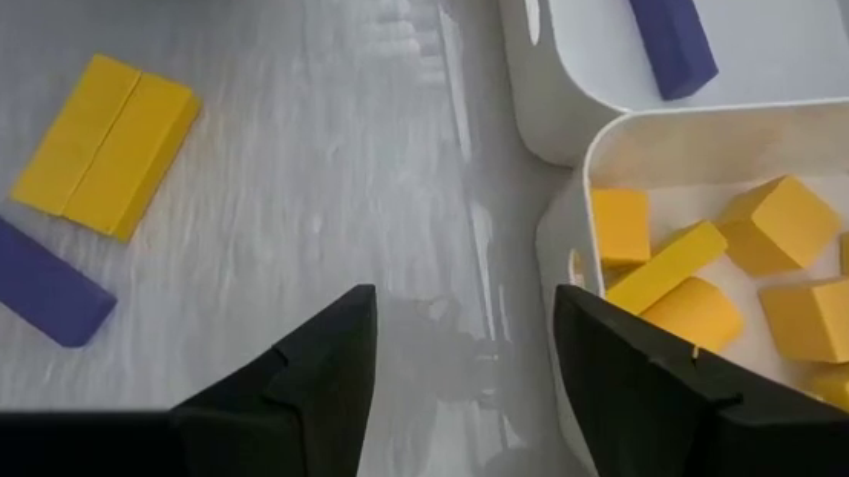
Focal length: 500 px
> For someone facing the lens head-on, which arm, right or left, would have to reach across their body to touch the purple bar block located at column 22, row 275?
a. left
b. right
a
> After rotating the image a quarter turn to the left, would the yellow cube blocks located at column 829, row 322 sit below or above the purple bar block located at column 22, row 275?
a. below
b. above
b
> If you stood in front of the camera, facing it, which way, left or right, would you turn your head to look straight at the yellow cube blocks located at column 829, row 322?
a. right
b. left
b
